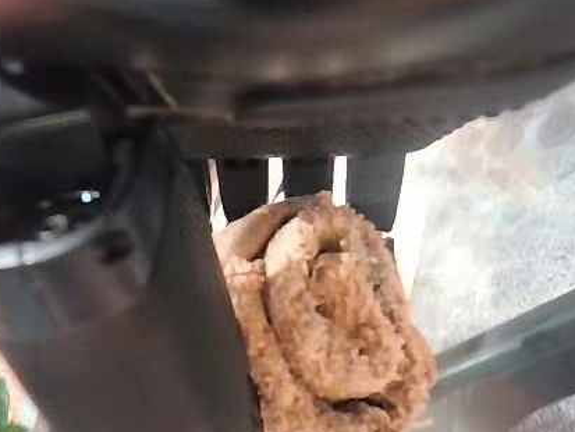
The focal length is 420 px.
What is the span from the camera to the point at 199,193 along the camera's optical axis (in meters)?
0.075

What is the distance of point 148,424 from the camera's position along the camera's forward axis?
7.0 cm

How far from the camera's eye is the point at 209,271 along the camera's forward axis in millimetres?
73

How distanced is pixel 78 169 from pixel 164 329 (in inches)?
1.05

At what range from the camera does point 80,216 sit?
56mm

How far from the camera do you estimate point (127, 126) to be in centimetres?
6.3

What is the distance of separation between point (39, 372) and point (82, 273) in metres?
0.021

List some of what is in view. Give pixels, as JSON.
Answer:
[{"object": "cloth", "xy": [332, 322]}]

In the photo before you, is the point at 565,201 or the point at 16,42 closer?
the point at 16,42

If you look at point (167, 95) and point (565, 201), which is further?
point (565, 201)

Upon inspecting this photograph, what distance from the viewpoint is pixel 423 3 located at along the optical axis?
0.046 metres

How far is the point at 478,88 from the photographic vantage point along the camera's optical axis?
56 mm

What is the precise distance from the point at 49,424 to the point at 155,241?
1.60 inches

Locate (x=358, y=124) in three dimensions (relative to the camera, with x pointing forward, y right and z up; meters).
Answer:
(0.066, 0.011, 0.013)

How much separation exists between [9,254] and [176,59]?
1.29 inches

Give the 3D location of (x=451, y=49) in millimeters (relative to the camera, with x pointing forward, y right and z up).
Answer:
(51, 18, 18)

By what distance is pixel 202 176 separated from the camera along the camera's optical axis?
0.081 metres

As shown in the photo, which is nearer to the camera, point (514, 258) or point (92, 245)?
point (92, 245)
